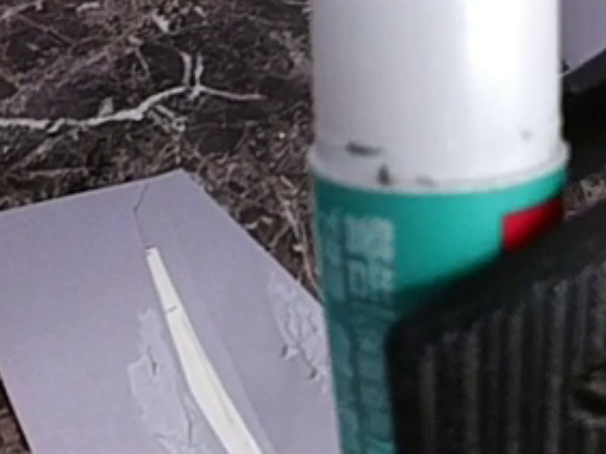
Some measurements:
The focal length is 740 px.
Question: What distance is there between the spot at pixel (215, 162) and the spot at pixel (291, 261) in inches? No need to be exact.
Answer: 3 inches.

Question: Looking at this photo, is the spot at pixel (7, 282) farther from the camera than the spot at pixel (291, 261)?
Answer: Nope.

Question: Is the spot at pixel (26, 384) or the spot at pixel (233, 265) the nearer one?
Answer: The spot at pixel (26, 384).

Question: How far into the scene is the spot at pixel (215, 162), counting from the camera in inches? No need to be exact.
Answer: 16 inches.

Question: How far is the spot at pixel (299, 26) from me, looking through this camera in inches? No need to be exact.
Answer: 19 inches.

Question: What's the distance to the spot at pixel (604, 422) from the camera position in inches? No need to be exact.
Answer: 2 inches.

